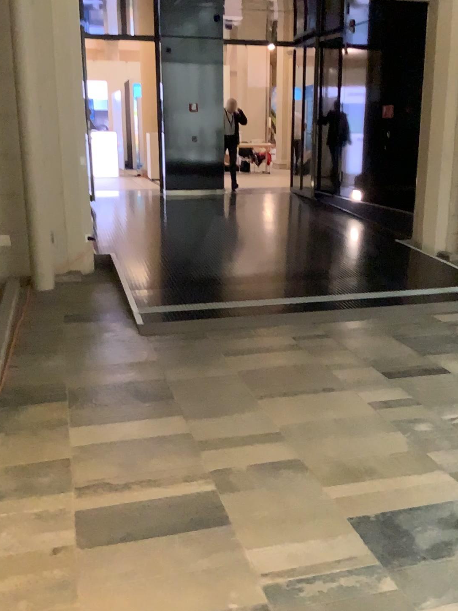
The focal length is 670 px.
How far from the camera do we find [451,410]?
12.1 ft

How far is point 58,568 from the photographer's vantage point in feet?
7.96

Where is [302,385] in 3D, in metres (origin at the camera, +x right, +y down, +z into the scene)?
(0.45, 0.49, 4.10)

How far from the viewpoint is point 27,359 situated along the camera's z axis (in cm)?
447

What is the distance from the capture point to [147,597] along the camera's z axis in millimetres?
2268

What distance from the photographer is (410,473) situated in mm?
3030

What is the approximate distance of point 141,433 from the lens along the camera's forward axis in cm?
349

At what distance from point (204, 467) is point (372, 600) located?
111 centimetres

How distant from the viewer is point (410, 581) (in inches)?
91.1

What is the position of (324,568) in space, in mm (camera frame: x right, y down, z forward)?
(342, 938, 2390)

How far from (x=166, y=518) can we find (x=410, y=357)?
243 centimetres

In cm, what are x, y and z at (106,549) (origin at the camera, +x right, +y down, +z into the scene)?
(-45, 91, 253)

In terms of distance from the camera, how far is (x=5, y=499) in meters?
2.89

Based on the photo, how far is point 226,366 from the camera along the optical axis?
4444 mm

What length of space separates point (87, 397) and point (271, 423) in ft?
3.59
